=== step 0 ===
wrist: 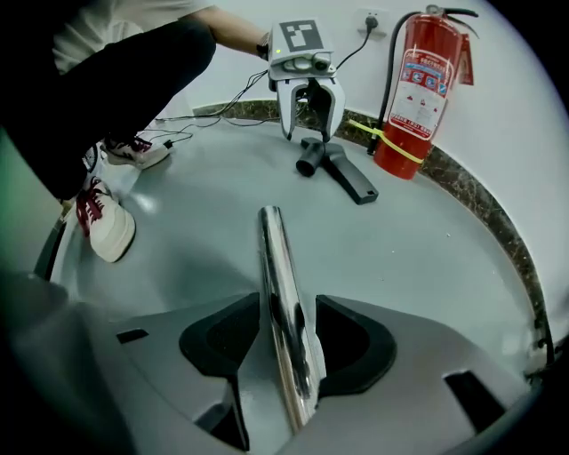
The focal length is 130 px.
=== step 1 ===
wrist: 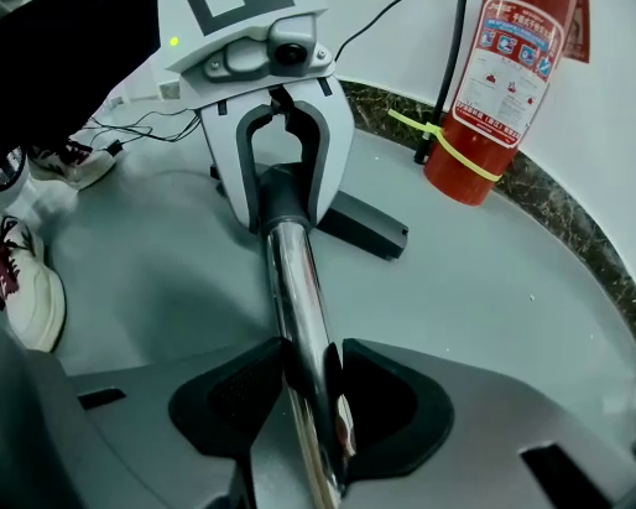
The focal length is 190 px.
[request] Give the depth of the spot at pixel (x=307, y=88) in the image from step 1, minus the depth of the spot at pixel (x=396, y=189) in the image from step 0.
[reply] -0.145 metres
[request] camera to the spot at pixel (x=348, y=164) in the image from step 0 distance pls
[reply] Around 0.248 metres
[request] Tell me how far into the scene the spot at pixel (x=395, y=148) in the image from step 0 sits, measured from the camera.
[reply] Around 0.248 metres
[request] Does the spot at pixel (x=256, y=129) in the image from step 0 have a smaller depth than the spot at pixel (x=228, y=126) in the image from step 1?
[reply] No
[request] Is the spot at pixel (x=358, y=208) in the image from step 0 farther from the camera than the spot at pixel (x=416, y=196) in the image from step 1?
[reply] No
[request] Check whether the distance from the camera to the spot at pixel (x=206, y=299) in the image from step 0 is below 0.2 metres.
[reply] Yes
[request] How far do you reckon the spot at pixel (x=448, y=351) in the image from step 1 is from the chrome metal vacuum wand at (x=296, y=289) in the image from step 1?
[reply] Around 0.166 metres
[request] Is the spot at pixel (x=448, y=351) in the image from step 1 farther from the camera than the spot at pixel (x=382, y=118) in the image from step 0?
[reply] No
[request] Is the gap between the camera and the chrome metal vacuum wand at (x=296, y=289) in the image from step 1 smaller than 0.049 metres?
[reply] No
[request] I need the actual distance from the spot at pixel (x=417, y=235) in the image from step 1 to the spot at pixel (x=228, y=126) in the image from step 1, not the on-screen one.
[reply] Around 0.235 metres
